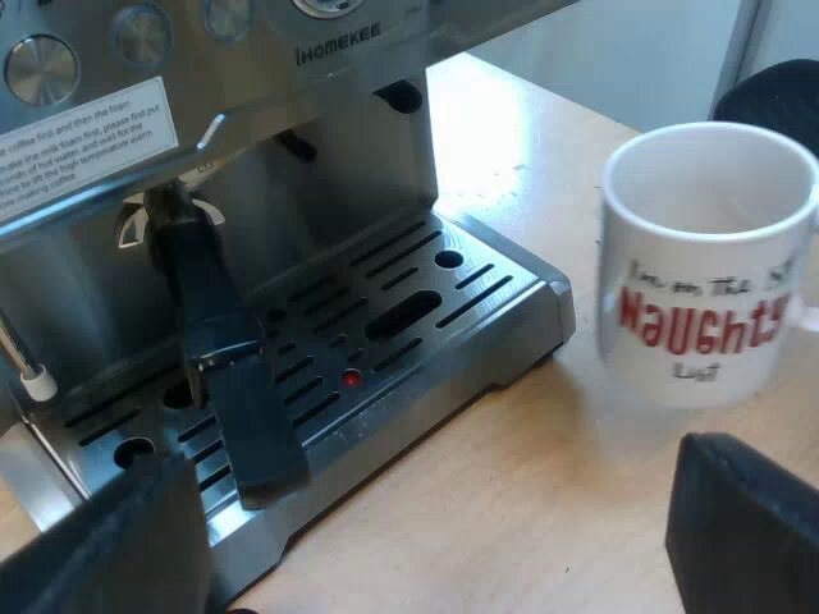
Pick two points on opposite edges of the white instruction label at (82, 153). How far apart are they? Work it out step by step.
Real size: about 2.2 cm
Edge pixels: (65, 113), (94, 181)
Size in pixels = sqrt((94 - 65)^2 + (181 - 113)^2) = 74 px
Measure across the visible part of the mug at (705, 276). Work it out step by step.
Real size: about 13.3 cm
Edge pixels: (700, 406), (713, 123)
Size in pixels = sqrt((713 - 700)^2 + (406 - 123)^2) = 283 px
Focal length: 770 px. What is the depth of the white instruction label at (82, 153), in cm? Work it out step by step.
Distance = focal length * real size / size in pixels = 770 * 2.2 / 74 = 22.9 cm
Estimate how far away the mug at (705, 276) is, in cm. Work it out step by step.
Distance = focal length * real size / size in pixels = 770 * 13.3 / 283 = 36.2 cm
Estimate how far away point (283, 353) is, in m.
0.435
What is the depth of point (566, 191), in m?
0.652
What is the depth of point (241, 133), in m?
0.268
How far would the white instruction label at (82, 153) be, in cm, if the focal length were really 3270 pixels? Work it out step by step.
Distance = focal length * real size / size in pixels = 3270 * 2.2 / 74 = 97.2 cm
